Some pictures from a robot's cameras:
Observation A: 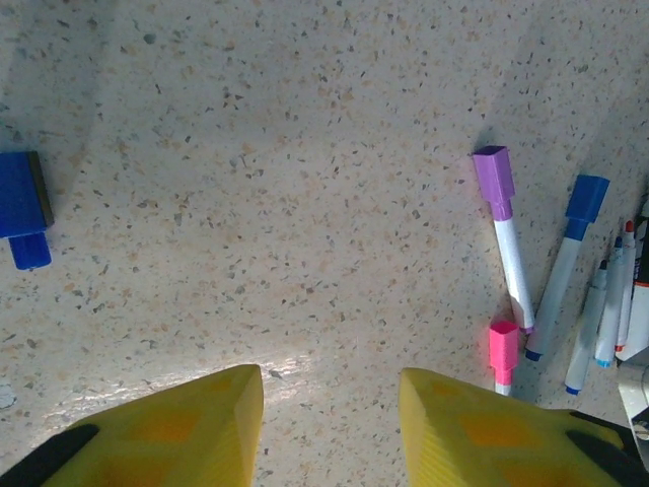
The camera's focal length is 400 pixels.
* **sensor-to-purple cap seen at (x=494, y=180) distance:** 18 centimeters
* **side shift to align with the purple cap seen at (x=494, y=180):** 7 centimeters to the right
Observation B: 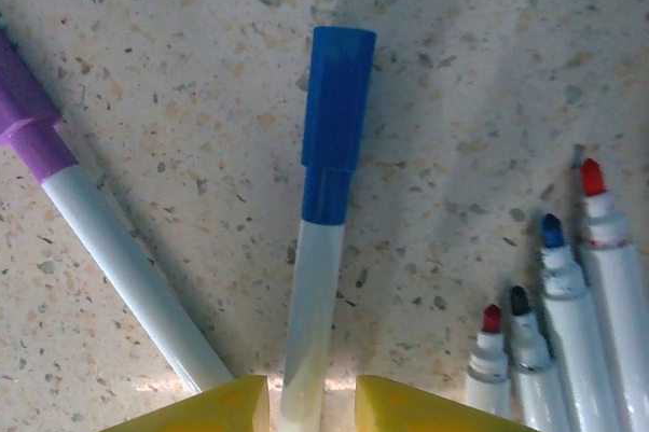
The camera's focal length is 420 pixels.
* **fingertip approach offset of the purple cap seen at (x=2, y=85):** 2 centimeters
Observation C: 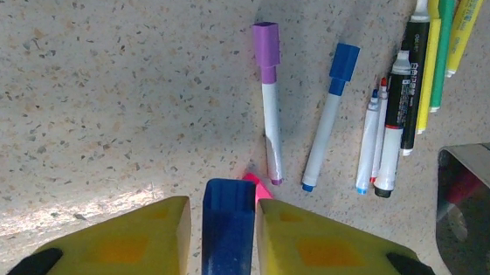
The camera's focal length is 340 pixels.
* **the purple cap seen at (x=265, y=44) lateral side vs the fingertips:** right
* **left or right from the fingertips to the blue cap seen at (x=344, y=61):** right
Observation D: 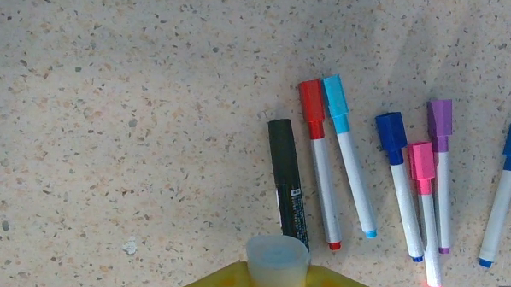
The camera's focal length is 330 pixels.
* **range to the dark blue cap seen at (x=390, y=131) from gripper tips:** 15 centimeters
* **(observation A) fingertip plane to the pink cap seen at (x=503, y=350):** 10 centimeters
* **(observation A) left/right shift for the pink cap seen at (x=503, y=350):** 9 centimeters to the right
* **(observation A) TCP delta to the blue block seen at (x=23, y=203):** 8 centimeters to the left, 3 centimeters up, 3 centimeters forward
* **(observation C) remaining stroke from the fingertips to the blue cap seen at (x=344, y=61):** 15 centimeters
